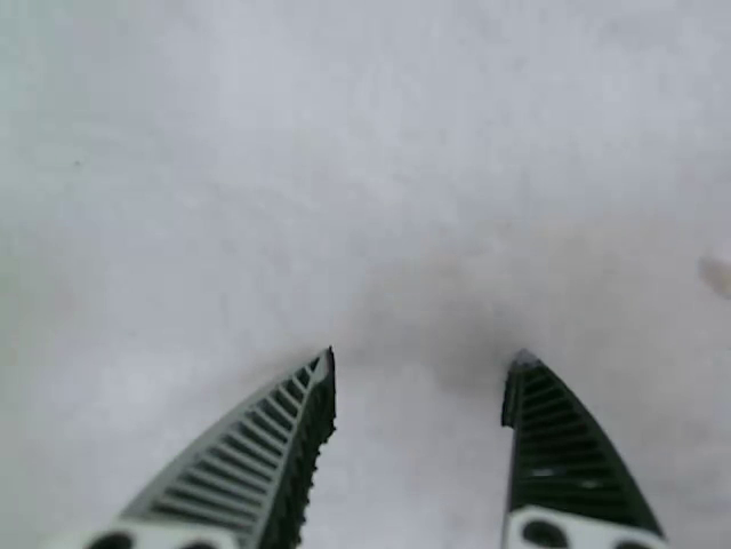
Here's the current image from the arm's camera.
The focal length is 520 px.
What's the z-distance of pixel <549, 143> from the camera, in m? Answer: I'd estimate 0.115 meters.
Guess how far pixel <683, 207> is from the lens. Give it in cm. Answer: Somewhere near 11.8 centimeters.
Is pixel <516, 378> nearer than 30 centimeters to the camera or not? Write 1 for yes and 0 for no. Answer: 1
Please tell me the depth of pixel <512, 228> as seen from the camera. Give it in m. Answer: Depth: 0.120 meters.
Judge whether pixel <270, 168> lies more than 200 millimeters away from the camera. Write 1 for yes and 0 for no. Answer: 0
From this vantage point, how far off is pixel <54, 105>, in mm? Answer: Looks like 115 millimeters.
